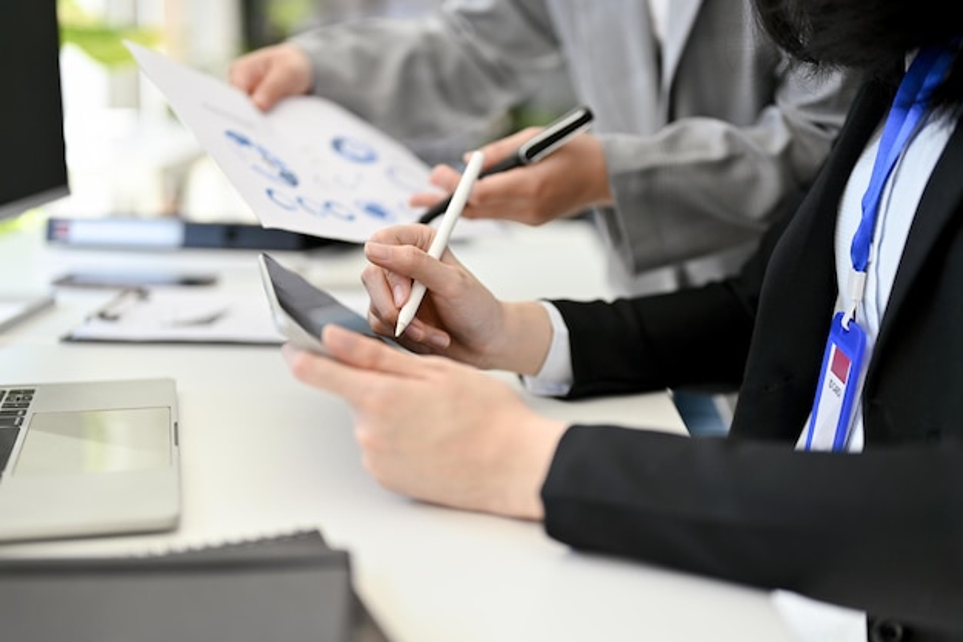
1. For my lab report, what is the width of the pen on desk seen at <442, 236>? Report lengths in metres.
0.01
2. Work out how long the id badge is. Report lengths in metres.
0.09
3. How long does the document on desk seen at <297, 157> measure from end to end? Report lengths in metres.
0.35
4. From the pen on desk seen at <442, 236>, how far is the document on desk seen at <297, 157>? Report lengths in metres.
0.30
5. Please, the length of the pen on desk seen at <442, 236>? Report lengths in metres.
0.15
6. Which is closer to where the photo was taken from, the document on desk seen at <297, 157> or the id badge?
id badge
